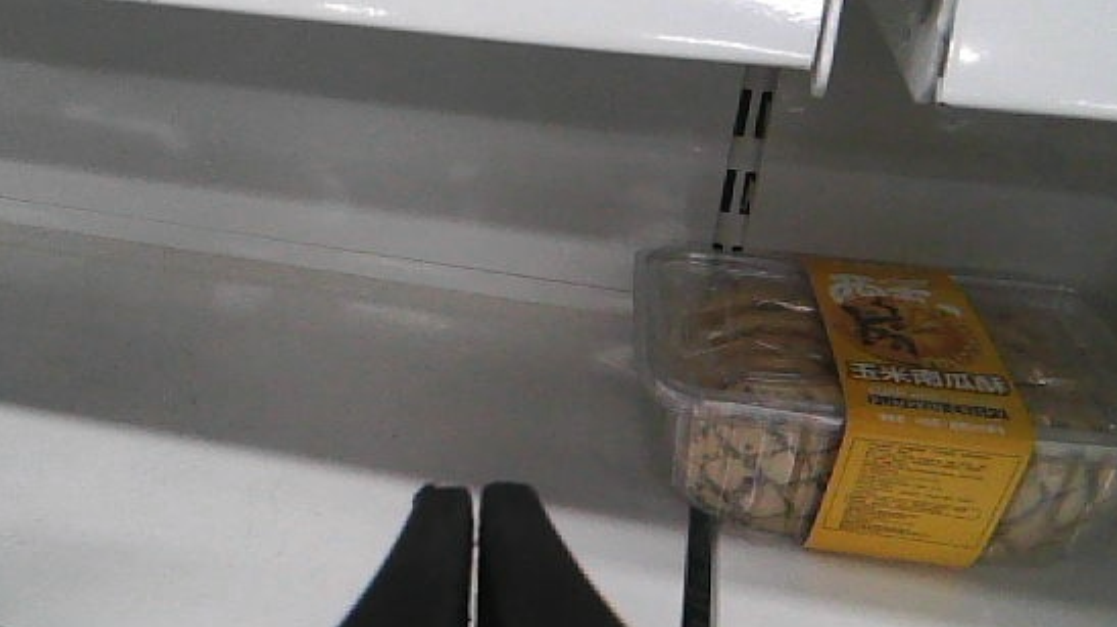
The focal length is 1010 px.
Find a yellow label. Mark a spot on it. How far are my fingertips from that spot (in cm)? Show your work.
Where the fingertips would meet: pixel (476, 558), depth ≈ 12.0 cm
Yellow label: pixel (934, 452), depth ≈ 42.3 cm
Ahead = object depth − fingertip depth = 42.3 − 12.0 = 30.3 cm
Right of the fingertips ≈ 19.0 cm
Down from the fingertips ≈ 3.0 cm
Distance = √(ahead² + right² + down²) = √(30.3² + 19.0² + 3.0²) = 35.9 cm
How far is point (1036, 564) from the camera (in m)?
0.464
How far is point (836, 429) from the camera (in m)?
0.430
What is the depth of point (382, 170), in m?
0.657
